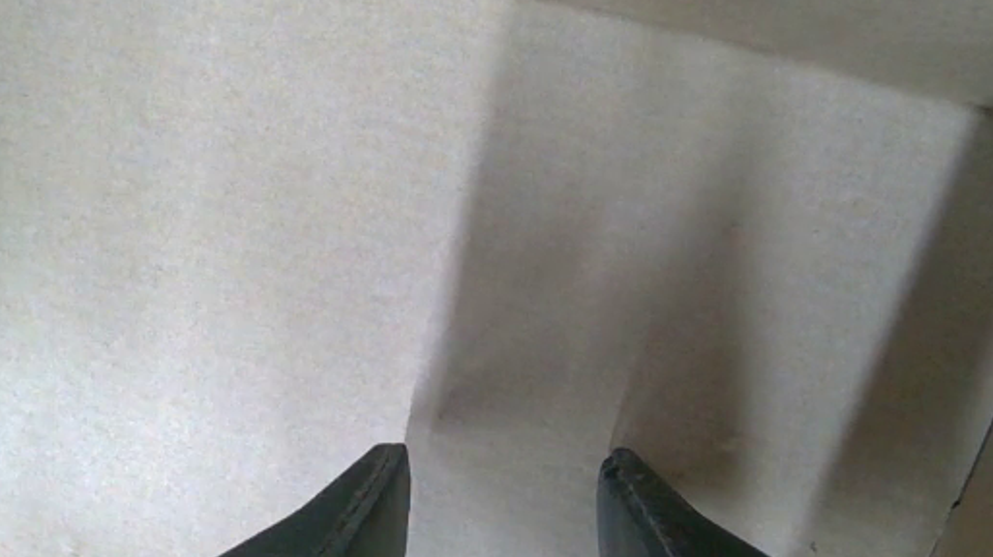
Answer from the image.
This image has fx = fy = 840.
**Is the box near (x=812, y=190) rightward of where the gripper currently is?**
yes

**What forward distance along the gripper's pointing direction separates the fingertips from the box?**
about 2.2 centimetres

